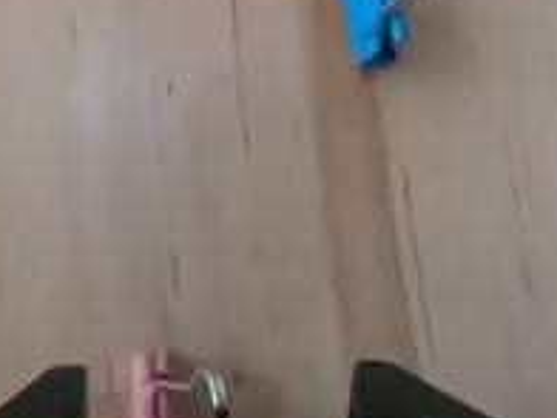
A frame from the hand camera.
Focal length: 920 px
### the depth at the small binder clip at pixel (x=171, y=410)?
119 mm

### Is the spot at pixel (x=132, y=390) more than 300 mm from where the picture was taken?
no

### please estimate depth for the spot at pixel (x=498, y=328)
130 mm

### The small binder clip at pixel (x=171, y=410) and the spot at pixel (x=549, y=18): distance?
79 mm

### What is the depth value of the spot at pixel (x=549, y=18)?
142 mm

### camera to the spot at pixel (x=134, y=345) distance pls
121 mm

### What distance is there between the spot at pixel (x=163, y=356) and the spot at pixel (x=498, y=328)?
46 mm

